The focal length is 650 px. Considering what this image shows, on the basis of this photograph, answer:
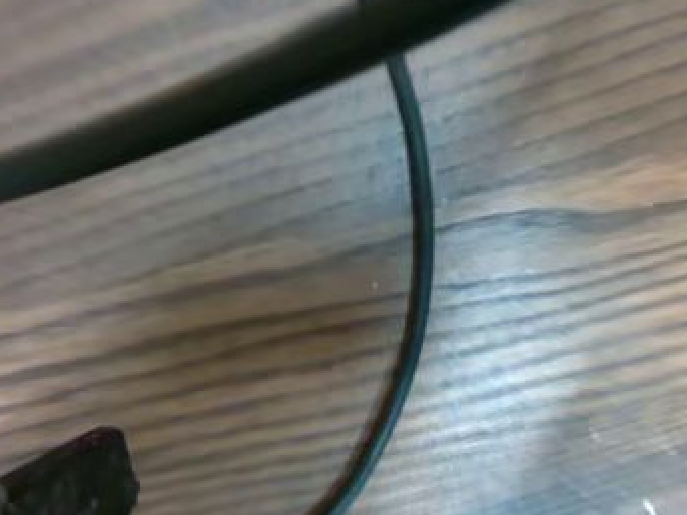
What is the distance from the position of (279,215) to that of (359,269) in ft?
0.074

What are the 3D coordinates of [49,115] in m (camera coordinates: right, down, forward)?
(-0.066, -0.033, 0.162)

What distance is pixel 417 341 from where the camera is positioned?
15.3 cm

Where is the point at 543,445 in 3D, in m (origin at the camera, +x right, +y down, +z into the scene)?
(0.048, 0.046, 0.153)

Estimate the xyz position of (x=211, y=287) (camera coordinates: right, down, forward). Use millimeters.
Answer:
(-30, 7, 158)

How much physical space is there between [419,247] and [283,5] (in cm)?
6.7

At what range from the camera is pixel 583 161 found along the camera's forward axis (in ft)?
0.508

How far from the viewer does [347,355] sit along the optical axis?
0.156 m

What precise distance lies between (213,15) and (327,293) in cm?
7.2

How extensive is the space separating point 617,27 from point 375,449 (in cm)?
12.1

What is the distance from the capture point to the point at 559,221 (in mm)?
155

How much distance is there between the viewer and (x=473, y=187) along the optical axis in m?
0.156

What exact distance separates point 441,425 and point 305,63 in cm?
9.3

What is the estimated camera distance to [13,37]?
16.3 cm

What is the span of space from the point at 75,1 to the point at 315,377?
0.341 feet

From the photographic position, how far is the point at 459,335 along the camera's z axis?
0.155m

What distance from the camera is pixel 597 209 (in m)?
0.154

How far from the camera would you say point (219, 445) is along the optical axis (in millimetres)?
157
